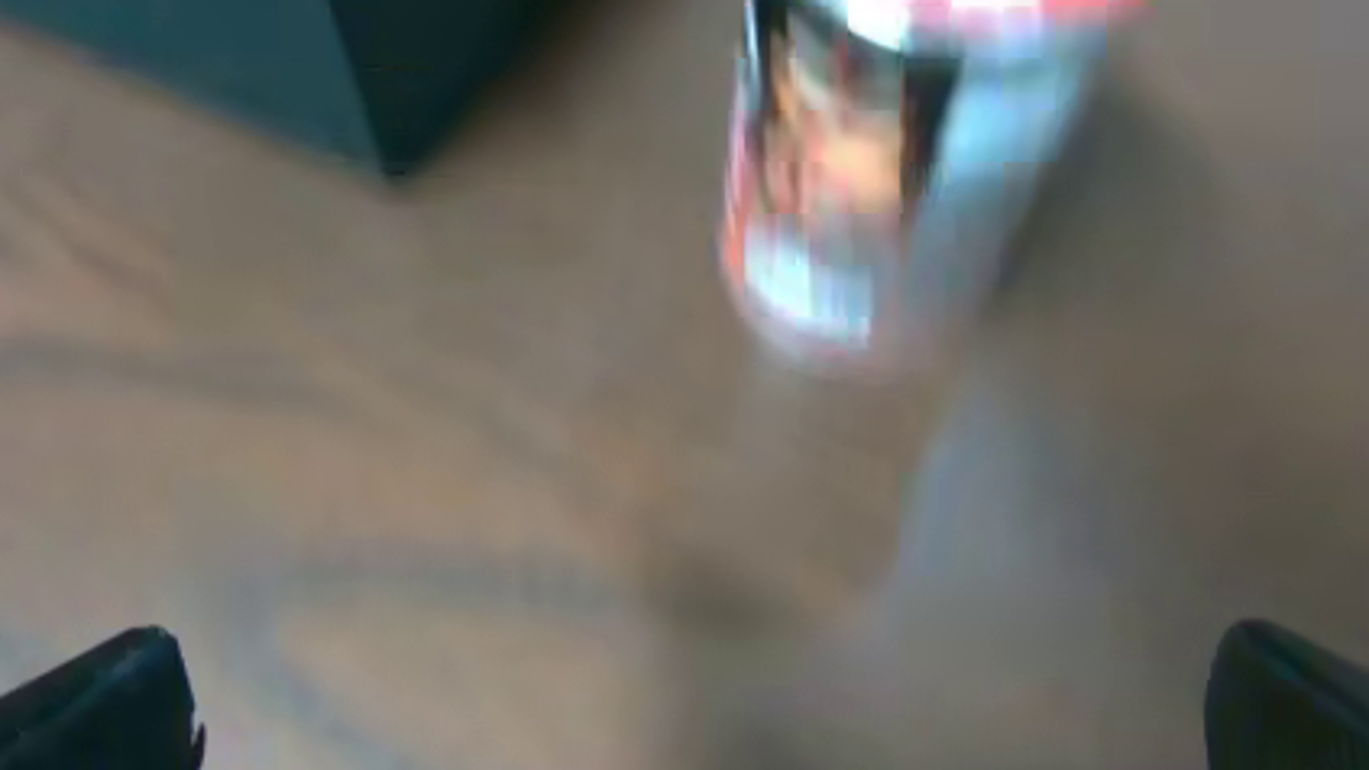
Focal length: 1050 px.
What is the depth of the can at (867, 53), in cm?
18.0
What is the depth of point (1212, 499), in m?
0.224
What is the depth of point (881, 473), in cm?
22.4
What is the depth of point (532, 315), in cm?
24.3
